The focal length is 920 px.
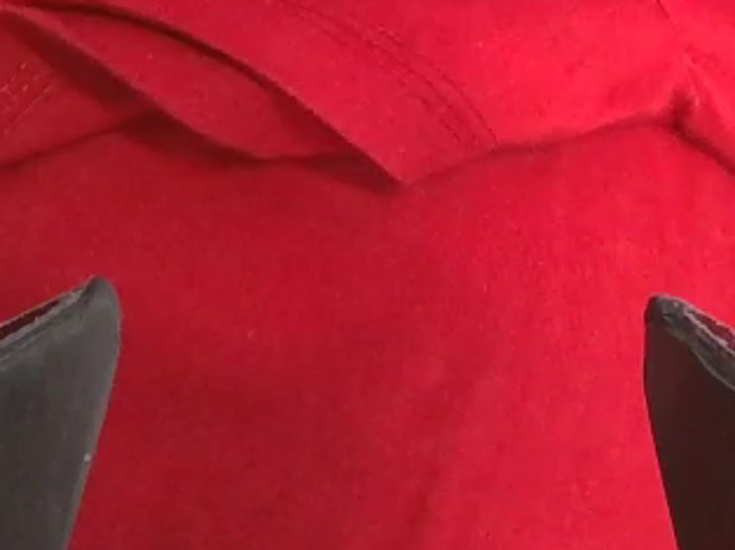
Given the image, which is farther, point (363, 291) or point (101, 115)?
point (363, 291)

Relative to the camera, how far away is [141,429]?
0.211 meters

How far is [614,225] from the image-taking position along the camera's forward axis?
11.13 inches

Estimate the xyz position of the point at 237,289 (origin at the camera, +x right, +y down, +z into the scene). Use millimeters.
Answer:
(-30, 3, 219)

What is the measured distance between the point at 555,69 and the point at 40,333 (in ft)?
0.501

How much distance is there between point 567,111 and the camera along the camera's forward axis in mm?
239

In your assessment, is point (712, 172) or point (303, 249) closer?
point (303, 249)

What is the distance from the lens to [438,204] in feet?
0.807

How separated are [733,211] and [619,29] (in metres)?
0.100

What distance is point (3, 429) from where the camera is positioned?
113 millimetres

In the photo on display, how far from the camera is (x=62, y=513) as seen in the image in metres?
0.131

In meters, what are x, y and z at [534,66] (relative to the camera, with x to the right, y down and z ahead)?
(0.042, -0.052, 0.225)

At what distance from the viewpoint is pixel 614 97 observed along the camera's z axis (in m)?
0.253

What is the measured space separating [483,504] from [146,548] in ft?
0.324

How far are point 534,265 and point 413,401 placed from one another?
54mm

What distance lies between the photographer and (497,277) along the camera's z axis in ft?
0.852

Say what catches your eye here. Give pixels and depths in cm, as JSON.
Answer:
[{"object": "folded-over sleeve", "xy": [209, 85], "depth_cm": 18.3}]

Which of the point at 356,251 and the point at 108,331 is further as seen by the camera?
the point at 356,251
